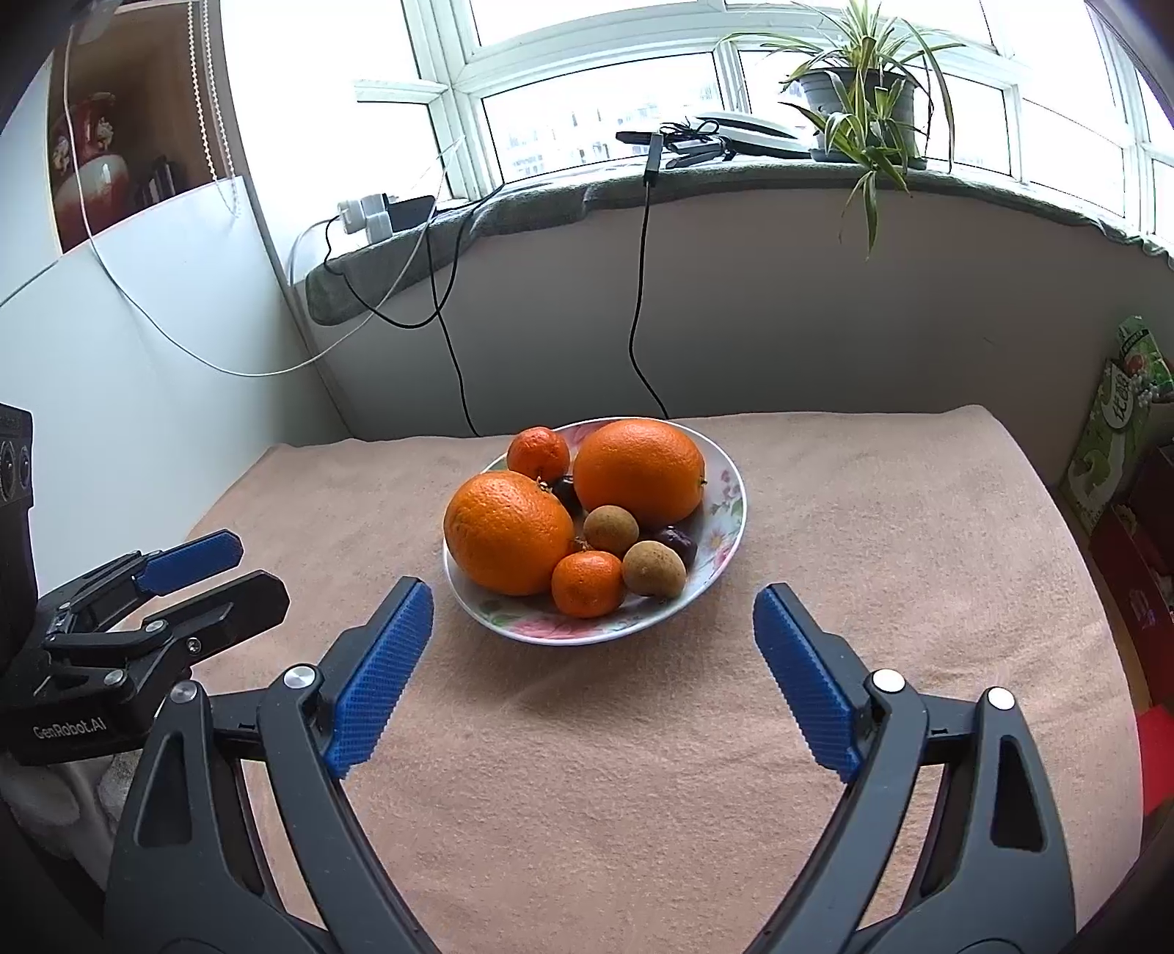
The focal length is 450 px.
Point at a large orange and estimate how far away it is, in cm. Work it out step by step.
Position in the image: (507, 531)
Endpoints: (451, 499), (557, 563)
Span in pixels = sqrt((557 - 451)^2 + (563 - 499)^2) = 124 px
Actual span: about 6.2 cm
Distance from the camera = focal length * actual span / span in pixels = 450 * 6.2 / 124 = 22.5 cm
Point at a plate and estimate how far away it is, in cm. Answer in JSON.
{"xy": [715, 525], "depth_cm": 23.9}
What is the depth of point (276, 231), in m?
0.478
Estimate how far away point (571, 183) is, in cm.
39.6
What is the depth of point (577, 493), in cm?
26.5
